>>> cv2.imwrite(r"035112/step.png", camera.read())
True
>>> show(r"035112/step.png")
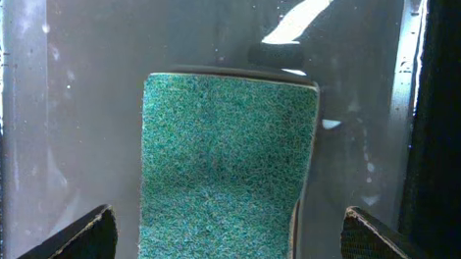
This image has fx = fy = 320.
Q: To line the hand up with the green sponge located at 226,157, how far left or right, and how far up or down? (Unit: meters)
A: Left: 0.000 meters and up: 0.014 meters
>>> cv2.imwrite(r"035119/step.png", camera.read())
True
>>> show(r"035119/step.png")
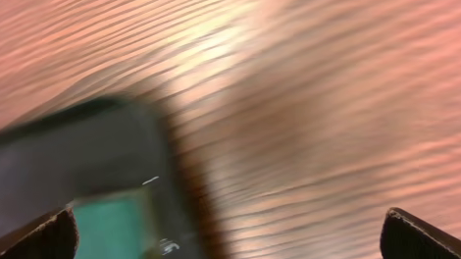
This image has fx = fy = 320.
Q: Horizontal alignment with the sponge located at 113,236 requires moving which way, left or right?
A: Left
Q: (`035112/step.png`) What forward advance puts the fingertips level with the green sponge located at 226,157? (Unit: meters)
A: 0.014 meters
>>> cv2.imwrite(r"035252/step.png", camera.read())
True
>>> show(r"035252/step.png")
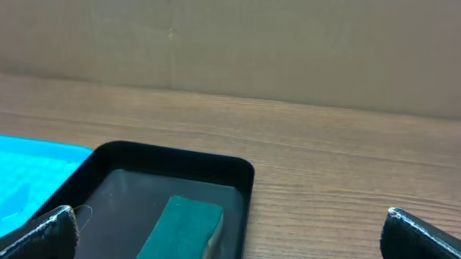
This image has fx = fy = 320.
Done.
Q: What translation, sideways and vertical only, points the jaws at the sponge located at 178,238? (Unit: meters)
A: Left: 0.044 meters and down: 0.146 meters
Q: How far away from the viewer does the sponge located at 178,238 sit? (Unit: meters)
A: 0.274 meters
